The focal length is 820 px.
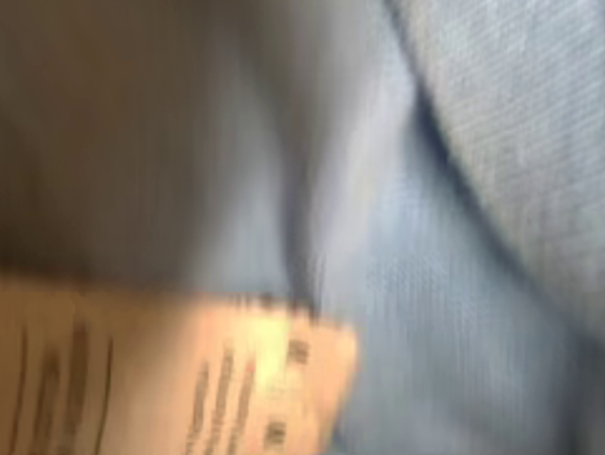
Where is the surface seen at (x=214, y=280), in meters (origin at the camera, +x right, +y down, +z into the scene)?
(-0.012, 0.007, 0.107)

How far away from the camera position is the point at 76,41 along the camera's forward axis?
99mm

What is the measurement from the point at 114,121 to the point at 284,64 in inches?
0.88

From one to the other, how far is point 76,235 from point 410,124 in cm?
4.5

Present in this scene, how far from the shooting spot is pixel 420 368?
0.120 m

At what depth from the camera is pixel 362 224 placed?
4.42 inches

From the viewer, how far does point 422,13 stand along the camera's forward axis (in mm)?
105

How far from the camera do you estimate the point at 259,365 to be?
107mm

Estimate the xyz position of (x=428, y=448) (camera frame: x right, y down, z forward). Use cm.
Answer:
(1.8, 3.2, 12.4)

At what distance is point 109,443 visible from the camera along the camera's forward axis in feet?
0.325

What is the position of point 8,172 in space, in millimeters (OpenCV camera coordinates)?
(-37, -7, 100)

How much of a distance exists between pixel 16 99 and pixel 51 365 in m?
0.034

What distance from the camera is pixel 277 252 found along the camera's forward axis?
10.9 centimetres

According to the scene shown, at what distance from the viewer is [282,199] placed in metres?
0.108

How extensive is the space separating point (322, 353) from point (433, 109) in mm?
35

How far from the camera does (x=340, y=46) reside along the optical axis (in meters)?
0.104
